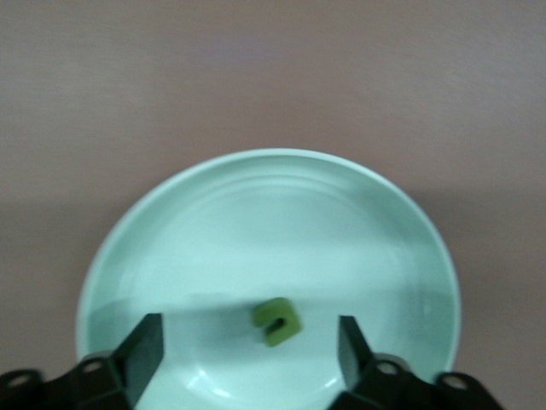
Query: how much do we shift the wrist sideways to center the fingers on the plate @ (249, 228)
In millimetres, please. Leave out the unit. Use signs: + is right.
Result: -3
Query: In the direction the fingers point, how far is the plate ahead of the jaws, in millimetres? Leave out the unit.
Result: 21
Query: wrist view, how much up or down to line the jaws with the plate, in millimetres? Leave out the unit. Positive means down.
Result: -46
